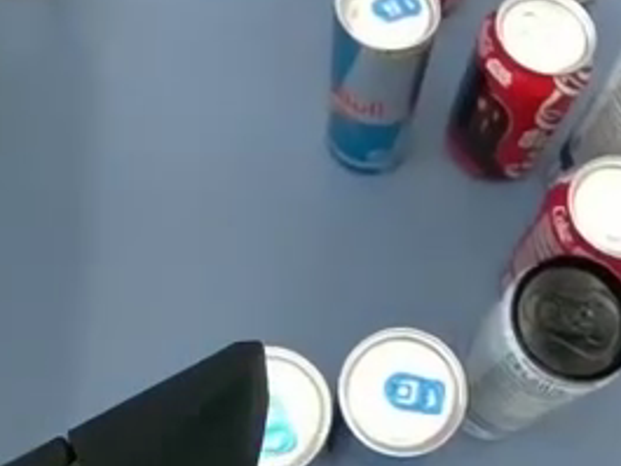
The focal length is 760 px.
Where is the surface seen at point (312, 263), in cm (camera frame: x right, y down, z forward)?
(0.3, 1.9, 46.7)

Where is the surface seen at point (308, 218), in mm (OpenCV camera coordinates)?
(1, -9, 479)

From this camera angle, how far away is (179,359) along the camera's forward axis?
442 millimetres

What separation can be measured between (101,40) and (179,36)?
49 millimetres

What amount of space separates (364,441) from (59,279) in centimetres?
23.3

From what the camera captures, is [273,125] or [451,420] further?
[273,125]

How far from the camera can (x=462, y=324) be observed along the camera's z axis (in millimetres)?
456

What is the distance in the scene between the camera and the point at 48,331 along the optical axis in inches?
17.57

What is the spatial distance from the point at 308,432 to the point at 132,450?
23.3 centimetres

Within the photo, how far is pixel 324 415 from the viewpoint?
303 millimetres

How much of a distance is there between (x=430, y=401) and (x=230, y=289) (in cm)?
18.4

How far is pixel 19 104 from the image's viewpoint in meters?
0.501

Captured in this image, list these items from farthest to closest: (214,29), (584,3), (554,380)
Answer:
(214,29) → (584,3) → (554,380)

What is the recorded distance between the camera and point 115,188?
1.581 feet

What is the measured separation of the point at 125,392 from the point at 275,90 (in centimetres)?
21.3

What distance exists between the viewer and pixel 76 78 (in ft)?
1.671

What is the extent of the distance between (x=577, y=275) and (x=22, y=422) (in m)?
0.300

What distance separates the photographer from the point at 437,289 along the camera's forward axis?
0.464m

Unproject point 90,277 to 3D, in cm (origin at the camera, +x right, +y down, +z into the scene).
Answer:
(-12.4, 2.6, 45.9)

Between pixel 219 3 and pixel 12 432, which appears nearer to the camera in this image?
pixel 12 432

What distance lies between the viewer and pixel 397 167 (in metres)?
0.492

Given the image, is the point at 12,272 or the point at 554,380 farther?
the point at 12,272

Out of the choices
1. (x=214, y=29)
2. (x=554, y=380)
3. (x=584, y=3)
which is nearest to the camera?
(x=554, y=380)
